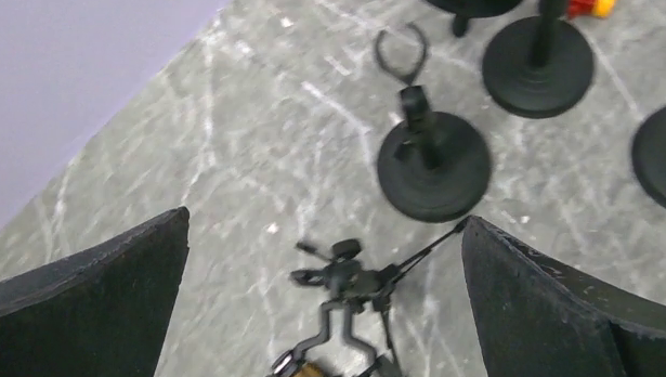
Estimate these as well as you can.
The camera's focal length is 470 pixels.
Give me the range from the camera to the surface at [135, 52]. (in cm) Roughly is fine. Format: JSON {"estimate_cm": 58}
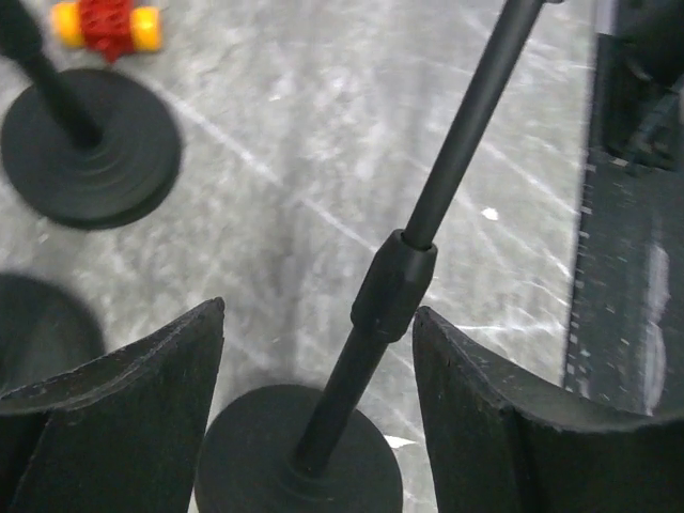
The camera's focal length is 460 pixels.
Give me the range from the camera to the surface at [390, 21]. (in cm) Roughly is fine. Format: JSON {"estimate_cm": 37}
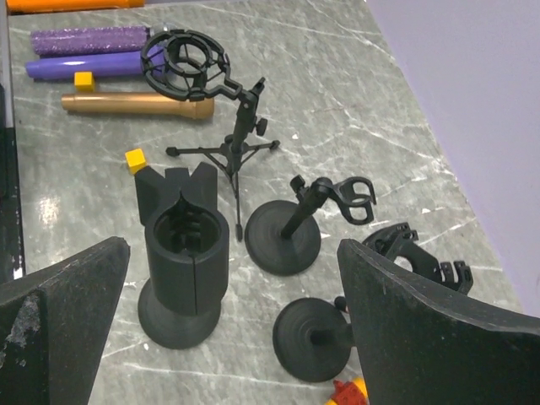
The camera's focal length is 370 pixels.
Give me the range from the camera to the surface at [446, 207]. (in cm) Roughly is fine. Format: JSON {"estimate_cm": 65}
